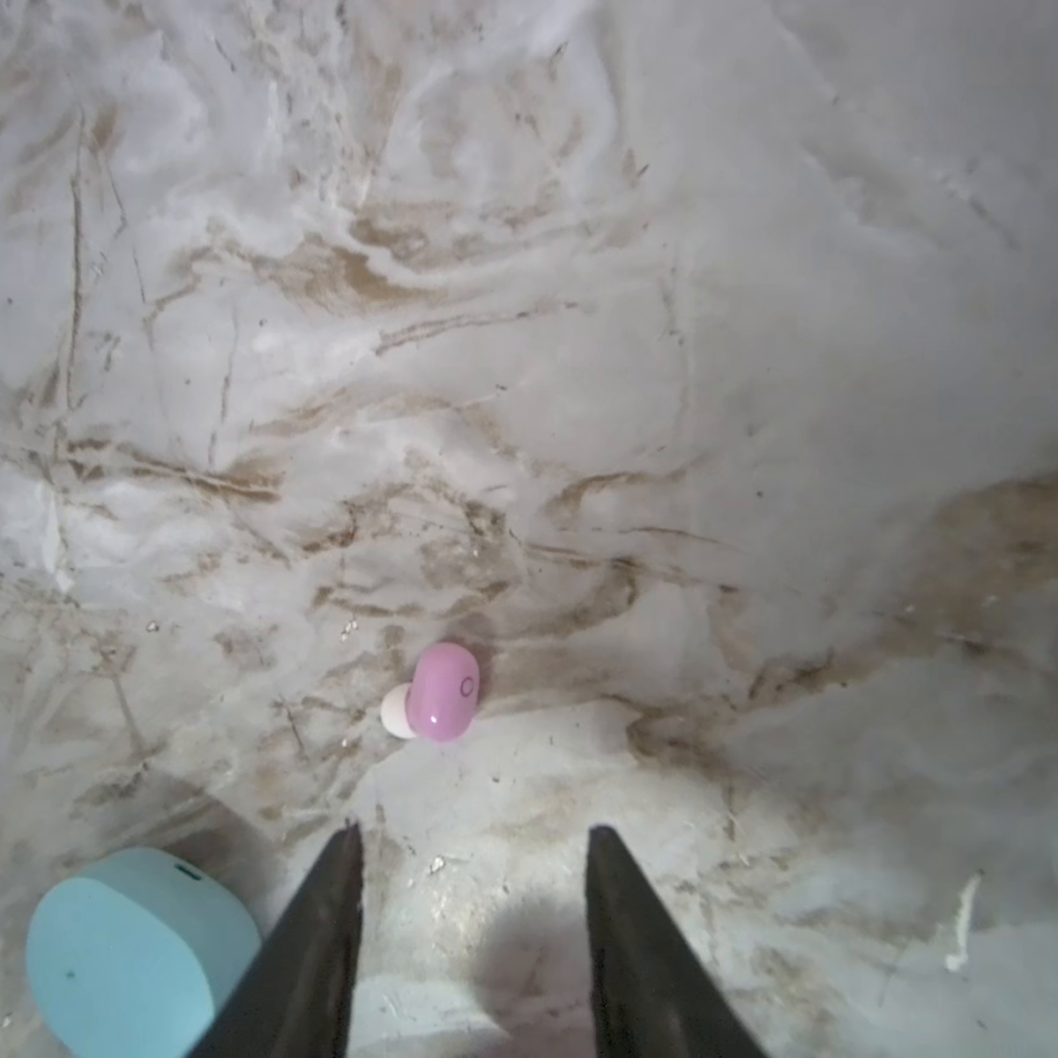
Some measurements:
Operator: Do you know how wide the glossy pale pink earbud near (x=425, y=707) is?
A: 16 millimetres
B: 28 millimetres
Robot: A
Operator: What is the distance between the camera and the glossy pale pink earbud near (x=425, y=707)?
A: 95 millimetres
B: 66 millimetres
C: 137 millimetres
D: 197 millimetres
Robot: C
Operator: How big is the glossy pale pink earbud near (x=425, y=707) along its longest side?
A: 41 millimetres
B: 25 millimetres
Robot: B
